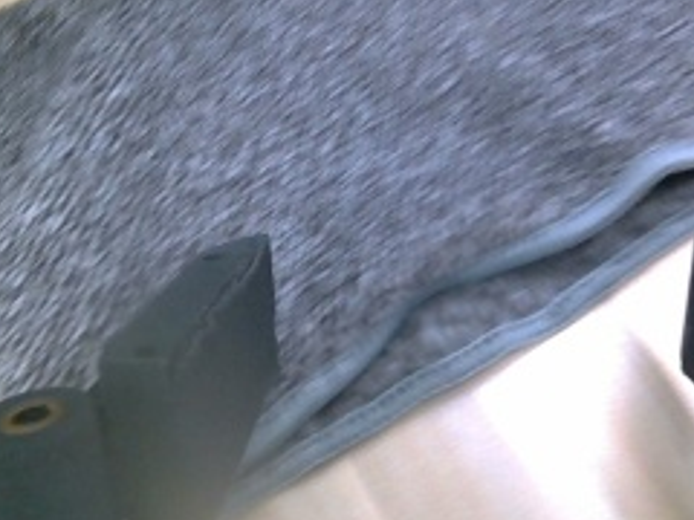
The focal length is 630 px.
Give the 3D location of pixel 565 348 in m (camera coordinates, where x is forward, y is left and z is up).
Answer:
(0.115, -0.041, -0.017)

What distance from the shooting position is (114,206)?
0.492 ft

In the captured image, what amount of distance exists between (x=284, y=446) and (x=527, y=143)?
8.2 cm

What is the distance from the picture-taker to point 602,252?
12.2 centimetres

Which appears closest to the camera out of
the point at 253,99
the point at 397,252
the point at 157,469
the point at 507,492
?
the point at 157,469

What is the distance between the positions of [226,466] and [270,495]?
35mm

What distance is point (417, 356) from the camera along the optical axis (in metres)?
0.119

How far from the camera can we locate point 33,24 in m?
0.185

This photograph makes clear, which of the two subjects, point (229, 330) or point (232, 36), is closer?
point (229, 330)

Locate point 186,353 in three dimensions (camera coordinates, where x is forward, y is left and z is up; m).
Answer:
(0.070, 0.017, -0.010)

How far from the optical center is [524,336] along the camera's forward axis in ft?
0.384

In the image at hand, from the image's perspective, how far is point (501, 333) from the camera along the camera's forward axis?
0.118 m

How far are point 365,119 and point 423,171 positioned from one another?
0.021 metres

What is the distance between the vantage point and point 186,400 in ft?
0.230

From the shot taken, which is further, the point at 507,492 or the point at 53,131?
the point at 53,131

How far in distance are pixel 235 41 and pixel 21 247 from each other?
71 millimetres

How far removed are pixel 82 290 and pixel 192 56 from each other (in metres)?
0.067

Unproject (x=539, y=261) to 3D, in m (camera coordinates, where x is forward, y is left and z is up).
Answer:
(0.124, -0.039, 0.000)

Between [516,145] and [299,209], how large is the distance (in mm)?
50

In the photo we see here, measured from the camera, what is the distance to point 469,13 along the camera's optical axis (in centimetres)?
15.8

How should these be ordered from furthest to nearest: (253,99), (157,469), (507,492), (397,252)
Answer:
1. (253,99)
2. (397,252)
3. (507,492)
4. (157,469)

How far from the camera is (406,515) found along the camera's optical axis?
0.350 feet

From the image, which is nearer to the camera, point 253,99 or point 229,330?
point 229,330
